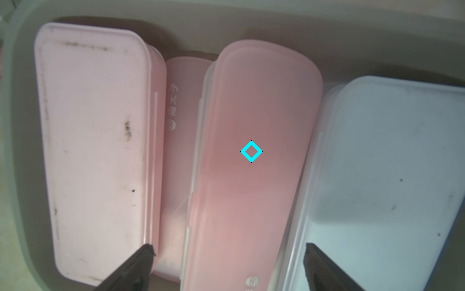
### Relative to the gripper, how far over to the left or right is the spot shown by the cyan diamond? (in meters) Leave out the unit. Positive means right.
+0.014

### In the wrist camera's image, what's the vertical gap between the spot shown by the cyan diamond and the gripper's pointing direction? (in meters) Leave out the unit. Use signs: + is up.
+0.041

